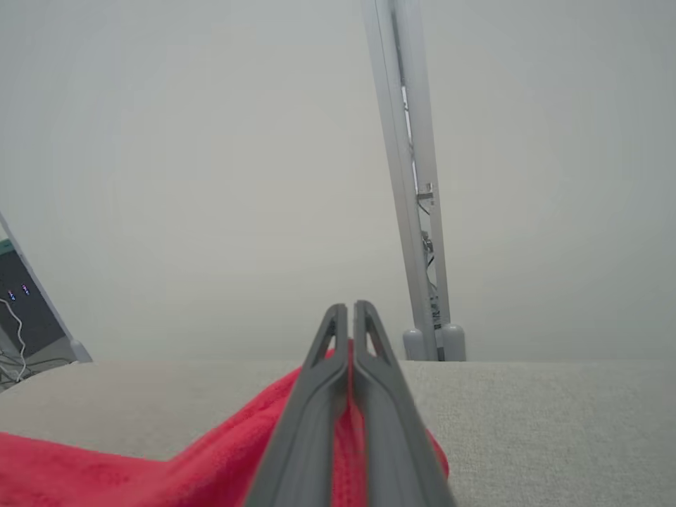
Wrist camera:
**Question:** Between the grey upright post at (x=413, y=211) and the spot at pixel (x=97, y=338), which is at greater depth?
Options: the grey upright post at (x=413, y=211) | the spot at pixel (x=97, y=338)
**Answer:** the spot at pixel (x=97, y=338)

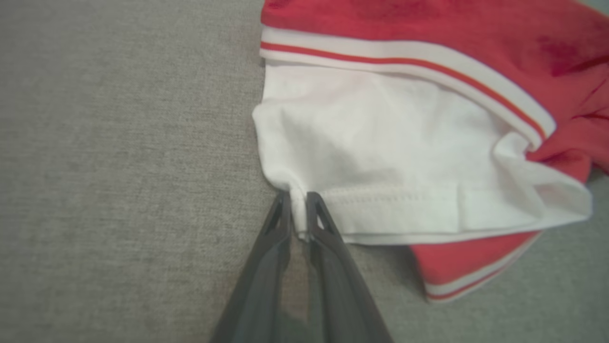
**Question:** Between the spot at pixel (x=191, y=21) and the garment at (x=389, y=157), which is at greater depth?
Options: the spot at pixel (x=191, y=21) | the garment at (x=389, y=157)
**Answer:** the spot at pixel (x=191, y=21)

